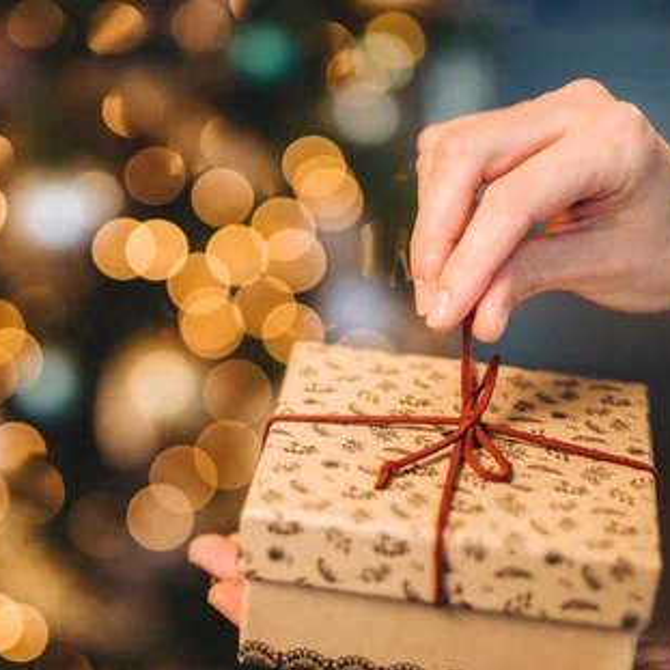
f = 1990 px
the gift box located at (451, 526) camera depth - 59.3 centimetres
